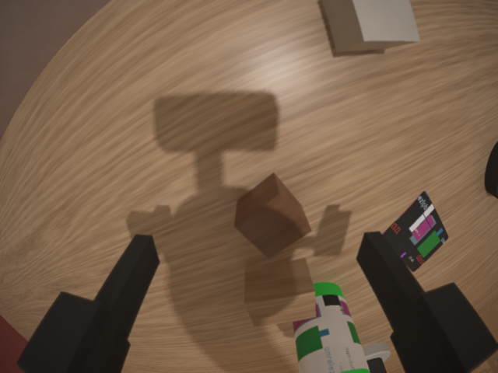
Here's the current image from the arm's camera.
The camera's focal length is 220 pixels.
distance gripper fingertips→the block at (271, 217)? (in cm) 2.1cm
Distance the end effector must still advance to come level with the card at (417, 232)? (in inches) 1.8in
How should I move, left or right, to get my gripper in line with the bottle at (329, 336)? right
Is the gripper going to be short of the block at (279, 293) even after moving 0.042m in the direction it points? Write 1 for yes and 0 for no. 0
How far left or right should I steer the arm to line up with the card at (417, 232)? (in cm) 14.5cm right
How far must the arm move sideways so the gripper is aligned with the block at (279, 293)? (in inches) 0.6in right
